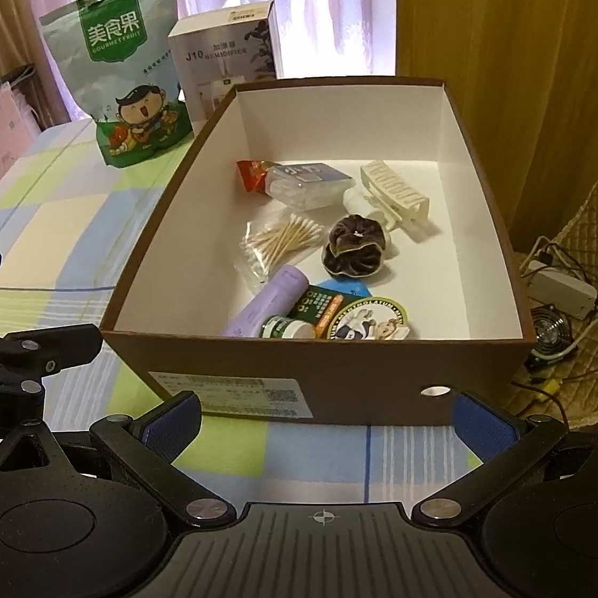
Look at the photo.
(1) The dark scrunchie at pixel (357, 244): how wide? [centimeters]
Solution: It's about 5.1 centimeters across.
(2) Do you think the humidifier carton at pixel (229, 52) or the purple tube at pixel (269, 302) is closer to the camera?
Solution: The purple tube is closer to the camera.
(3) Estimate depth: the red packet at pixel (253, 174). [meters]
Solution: That's 0.419 meters.
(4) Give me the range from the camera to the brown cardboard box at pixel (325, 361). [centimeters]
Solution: The depth is 20.1 centimeters.
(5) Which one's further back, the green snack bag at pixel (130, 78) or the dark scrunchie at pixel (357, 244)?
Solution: That would be the green snack bag.
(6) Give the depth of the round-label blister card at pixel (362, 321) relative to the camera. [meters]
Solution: 0.305 meters.
